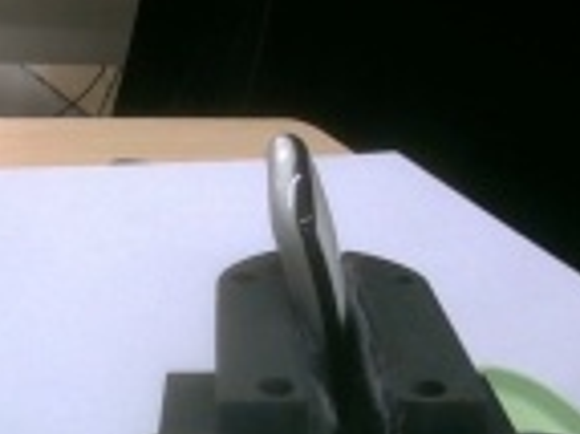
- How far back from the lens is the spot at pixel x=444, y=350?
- 0.086 m
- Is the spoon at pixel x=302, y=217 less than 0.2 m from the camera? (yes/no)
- yes
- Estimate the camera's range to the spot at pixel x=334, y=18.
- 1.573 m
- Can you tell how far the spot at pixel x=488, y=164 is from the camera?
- 1.393 m
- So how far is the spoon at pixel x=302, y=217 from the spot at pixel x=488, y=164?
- 1.334 m
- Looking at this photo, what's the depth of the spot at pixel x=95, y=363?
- 0.353 m
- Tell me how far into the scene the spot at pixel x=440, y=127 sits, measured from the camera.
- 1.450 m
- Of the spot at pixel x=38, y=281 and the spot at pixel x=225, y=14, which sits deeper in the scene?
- the spot at pixel x=225, y=14
